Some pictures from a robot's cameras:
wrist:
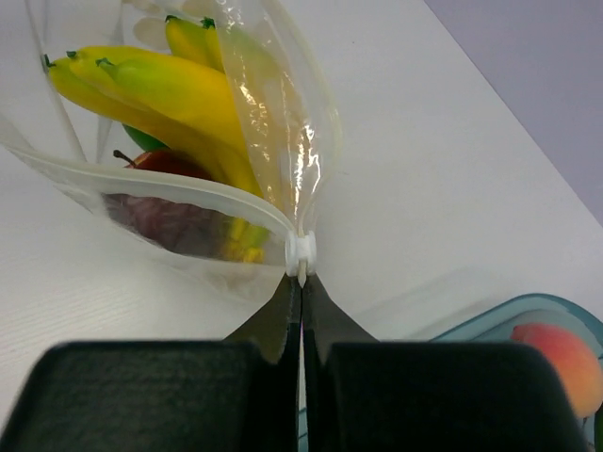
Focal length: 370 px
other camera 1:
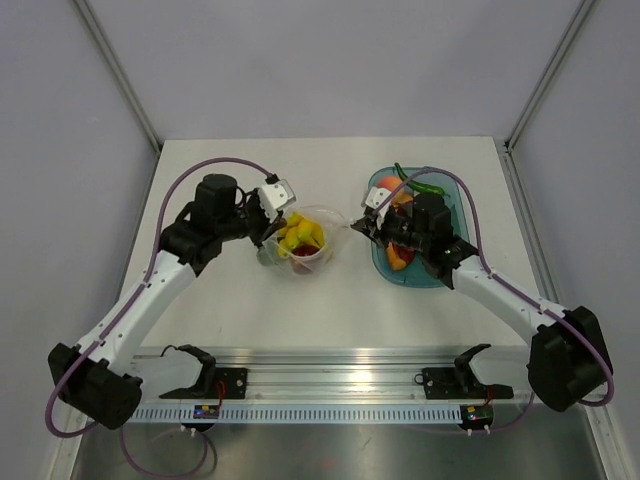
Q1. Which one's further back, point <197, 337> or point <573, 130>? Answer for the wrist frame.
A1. point <573, 130>

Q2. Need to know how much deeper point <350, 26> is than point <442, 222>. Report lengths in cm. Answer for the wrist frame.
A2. 12.0

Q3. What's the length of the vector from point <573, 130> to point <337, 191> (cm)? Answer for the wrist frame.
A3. 32.9

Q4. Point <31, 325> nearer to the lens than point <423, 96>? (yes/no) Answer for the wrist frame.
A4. Yes

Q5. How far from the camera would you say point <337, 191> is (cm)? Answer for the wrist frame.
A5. 41.4

